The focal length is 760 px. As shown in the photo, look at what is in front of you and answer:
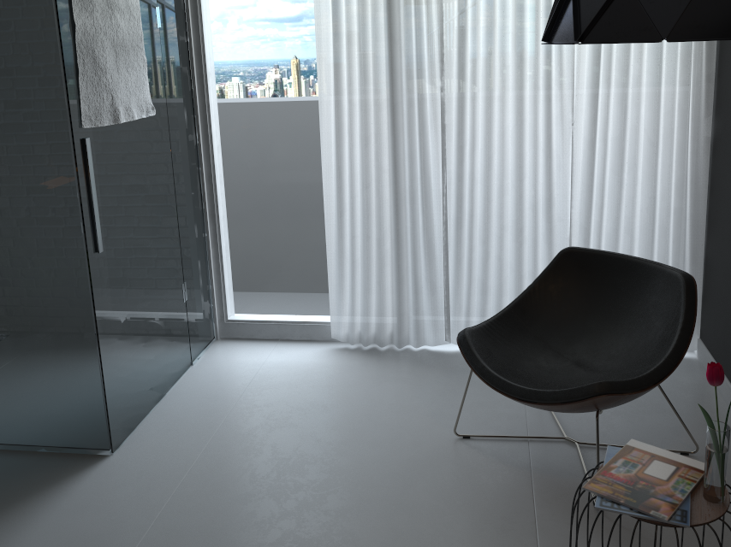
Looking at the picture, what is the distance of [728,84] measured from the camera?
3.17m

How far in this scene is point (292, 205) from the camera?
3996 millimetres

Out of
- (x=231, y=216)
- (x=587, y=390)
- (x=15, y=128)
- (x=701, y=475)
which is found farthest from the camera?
(x=231, y=216)

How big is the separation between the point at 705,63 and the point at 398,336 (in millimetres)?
1969

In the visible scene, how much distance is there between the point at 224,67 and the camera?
12.6 ft

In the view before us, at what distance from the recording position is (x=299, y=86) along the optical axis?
3794mm

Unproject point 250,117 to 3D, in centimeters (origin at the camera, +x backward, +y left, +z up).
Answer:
(-388, 60, 81)

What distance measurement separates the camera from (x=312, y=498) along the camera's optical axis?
9.11 feet

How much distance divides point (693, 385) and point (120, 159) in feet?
8.89

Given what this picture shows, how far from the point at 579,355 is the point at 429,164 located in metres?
1.20

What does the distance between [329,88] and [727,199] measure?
1.89m

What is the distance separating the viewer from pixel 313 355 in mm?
3973

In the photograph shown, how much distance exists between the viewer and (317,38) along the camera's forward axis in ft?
11.7

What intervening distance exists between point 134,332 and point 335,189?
1205mm

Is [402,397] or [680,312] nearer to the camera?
[680,312]

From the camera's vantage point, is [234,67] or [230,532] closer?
[230,532]

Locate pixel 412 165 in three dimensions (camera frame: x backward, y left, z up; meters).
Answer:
(-3.69, -0.23, 0.53)

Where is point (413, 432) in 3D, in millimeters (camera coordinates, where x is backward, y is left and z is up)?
(-3181, -200, -654)

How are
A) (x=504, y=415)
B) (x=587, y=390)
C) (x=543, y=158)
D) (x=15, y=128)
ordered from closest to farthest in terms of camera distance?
(x=587, y=390), (x=15, y=128), (x=504, y=415), (x=543, y=158)

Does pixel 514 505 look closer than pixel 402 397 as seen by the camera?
Yes

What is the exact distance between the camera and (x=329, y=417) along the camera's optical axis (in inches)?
131

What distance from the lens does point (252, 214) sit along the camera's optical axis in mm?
4045

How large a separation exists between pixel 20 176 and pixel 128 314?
2.38ft
